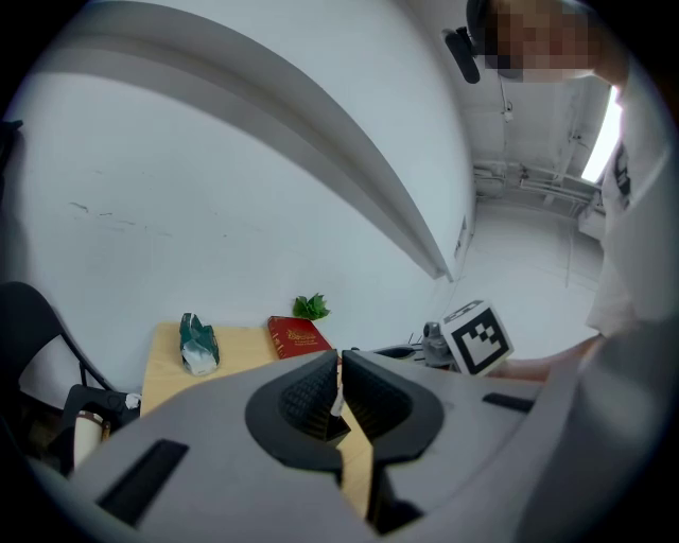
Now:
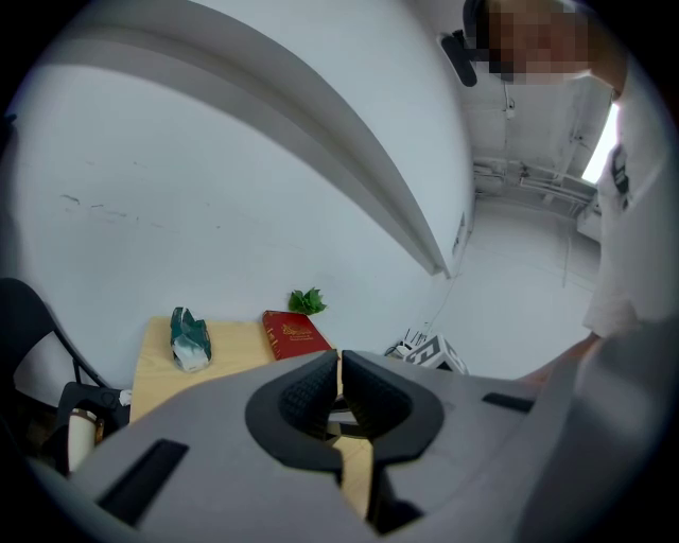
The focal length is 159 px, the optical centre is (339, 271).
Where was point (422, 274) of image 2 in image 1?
[425, 278]
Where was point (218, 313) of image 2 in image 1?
[224, 318]
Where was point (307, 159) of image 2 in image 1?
[310, 169]
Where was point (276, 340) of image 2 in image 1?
[281, 345]
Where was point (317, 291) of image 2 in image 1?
[321, 296]
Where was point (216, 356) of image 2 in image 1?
[224, 361]
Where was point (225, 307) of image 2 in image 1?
[231, 312]
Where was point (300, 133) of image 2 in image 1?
[303, 143]
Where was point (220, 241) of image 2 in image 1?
[226, 249]
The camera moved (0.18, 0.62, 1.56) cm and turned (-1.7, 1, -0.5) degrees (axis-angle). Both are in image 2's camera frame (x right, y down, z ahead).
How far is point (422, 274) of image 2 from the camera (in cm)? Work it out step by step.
In image 1: (425, 278)
Lens distortion: small
With the camera's turn undone = (425, 278) rotated by (1.7, -1, 0.5) degrees = (421, 274)
Shift in x = 421 - 422 = -1 px, too small to triangulate
Estimated depth ~ 165.8 cm
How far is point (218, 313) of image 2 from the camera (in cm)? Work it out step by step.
In image 1: (224, 318)
Lens distortion: too large to triangulate
Estimated depth ~ 44.9 cm
